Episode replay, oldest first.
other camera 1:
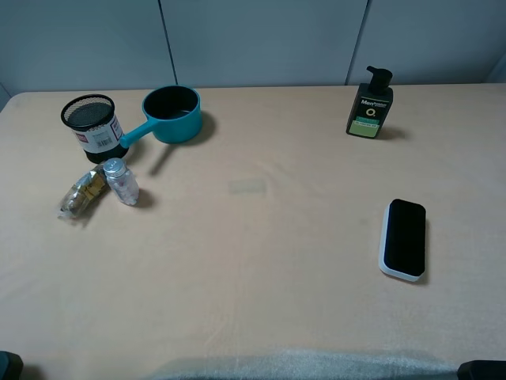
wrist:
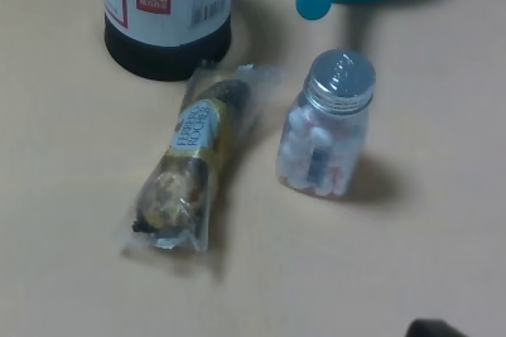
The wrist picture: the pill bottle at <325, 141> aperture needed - 39 mm
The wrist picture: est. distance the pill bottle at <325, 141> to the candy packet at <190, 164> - 69 mm
